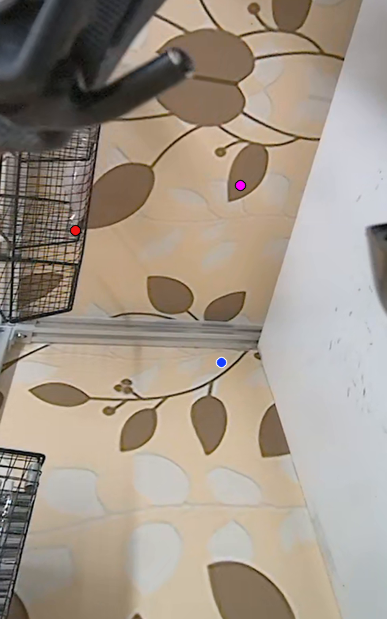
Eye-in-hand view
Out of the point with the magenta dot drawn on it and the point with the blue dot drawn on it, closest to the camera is the point with the magenta dot drawn on it.
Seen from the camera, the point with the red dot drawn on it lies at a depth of 802 mm.
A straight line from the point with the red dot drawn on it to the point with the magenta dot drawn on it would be 258 mm long.
